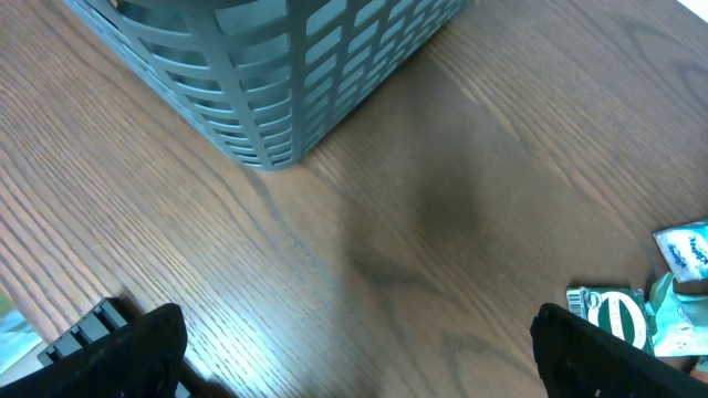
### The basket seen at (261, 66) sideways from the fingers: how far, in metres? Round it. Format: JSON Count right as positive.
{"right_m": -0.04}

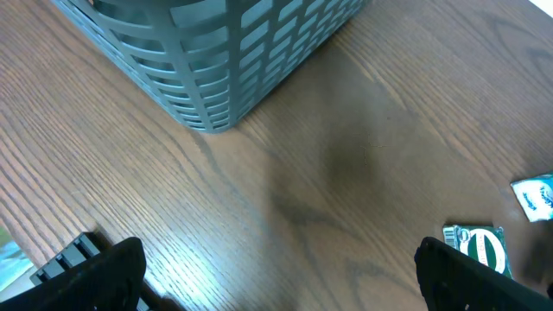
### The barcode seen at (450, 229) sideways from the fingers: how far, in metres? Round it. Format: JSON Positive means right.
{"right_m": 0.21}

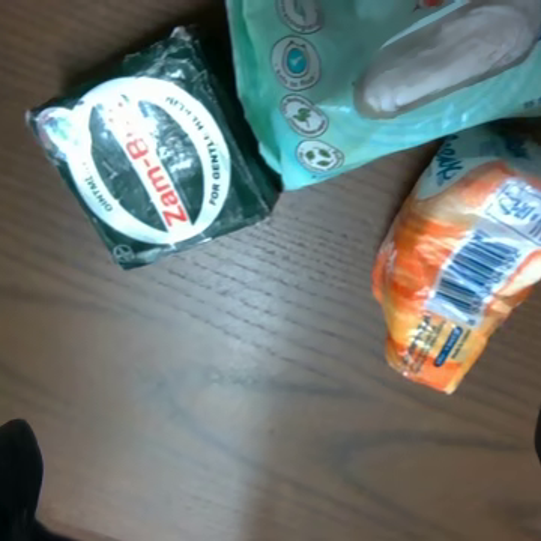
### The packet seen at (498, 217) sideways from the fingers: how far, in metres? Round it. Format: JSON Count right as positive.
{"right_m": 0.06}

